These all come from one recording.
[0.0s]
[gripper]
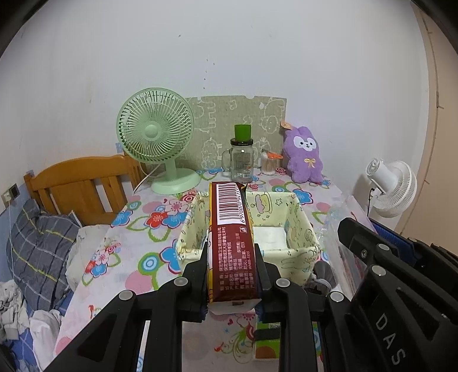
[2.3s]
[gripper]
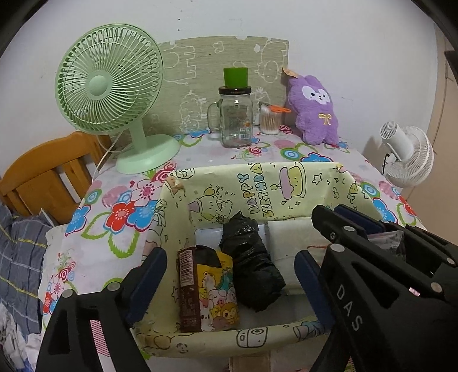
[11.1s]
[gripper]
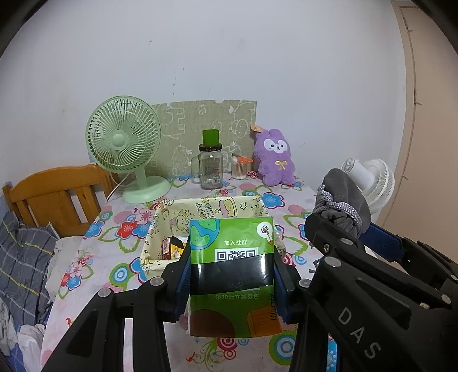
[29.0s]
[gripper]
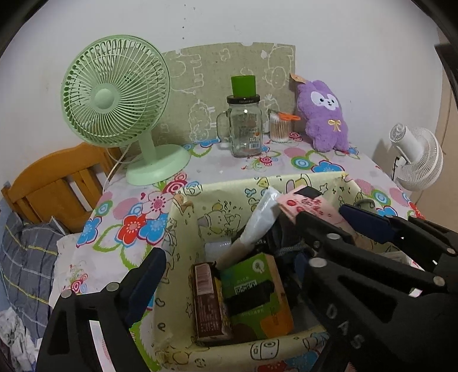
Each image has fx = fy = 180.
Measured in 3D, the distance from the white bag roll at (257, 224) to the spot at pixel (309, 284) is 10.3 cm.
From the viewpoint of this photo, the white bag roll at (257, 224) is 16.0 cm away.
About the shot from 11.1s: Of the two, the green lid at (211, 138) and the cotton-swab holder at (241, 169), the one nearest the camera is the green lid.
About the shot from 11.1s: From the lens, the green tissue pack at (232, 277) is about 8.6 cm away.
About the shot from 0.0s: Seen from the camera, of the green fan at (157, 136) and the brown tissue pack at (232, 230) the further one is the green fan.
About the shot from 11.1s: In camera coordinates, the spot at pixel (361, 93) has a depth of 66.1 cm.
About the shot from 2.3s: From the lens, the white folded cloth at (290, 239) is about 18.8 cm away.
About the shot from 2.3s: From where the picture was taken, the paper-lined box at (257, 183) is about 19.0 cm away.
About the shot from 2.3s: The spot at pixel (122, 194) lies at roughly 31.1 cm from the camera.
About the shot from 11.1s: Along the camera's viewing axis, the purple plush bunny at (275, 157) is 60.6 cm out.
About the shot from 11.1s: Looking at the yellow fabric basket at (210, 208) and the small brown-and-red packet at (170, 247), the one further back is the yellow fabric basket.
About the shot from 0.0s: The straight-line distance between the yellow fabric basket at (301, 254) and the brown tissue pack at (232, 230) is 17.1 cm.
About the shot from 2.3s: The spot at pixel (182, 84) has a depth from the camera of 43.5 cm.
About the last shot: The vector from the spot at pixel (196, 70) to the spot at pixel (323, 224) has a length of 48.0 cm.
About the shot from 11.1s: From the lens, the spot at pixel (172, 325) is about 20.2 cm away.
